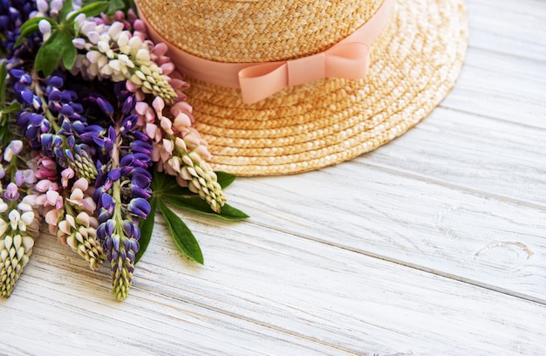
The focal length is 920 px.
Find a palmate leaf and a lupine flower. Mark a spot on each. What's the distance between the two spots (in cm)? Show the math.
Palmate leaf: pixel (183, 201), depth ~ 64.2 cm
Lupine flower: pixel (122, 193), depth ~ 61.8 cm
Offset in the image plane ~ 3.9 cm
Depth offset = 64.2 - 61.8 = 2.4 cm
Distance = sqrt(offset in the image plane**2 + depth offset**2) = sqrt(3.9**2 + 2.4**2) = 4.6 cm
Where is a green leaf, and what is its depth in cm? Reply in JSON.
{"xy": [204, 207], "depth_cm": 63.8}
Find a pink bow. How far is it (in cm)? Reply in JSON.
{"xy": [303, 70], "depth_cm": 64.8}
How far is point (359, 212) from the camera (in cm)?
63.5
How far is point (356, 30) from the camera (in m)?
0.65
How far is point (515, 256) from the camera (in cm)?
60.7
